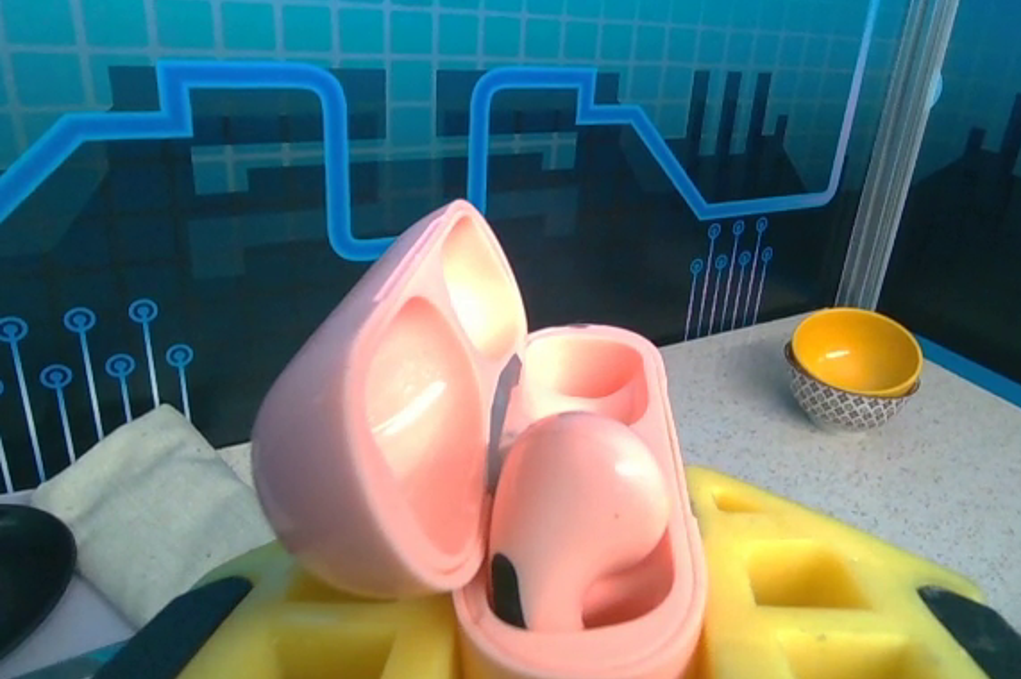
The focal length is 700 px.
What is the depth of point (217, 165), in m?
0.477
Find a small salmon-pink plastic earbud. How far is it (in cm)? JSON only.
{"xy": [582, 502], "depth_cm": 5.9}
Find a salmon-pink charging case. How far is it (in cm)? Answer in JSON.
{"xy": [412, 317], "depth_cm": 6.9}
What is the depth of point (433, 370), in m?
0.070
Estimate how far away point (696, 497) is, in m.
0.078
